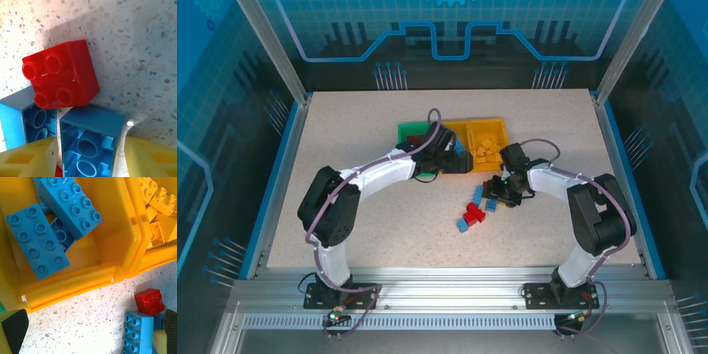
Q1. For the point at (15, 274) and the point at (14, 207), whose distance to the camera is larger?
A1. the point at (14, 207)

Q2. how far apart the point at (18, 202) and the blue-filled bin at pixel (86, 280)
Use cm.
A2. approximately 11.6 centimetres

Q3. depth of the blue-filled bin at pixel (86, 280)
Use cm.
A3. approximately 14.4 centimetres

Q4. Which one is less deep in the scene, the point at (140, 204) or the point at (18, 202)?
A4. the point at (140, 204)

